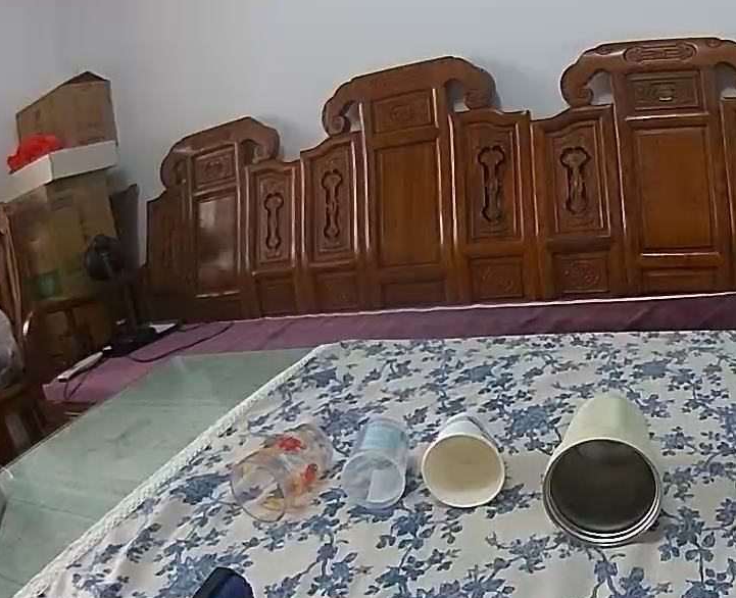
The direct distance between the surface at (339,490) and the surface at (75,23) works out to two hundred sixty-two centimetres.
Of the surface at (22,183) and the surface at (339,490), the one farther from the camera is the surface at (22,183).
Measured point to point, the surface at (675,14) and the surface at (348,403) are one hundred thirty-one centimetres apart.
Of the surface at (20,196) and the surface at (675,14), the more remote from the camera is the surface at (20,196).
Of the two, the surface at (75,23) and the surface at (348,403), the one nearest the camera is the surface at (348,403).
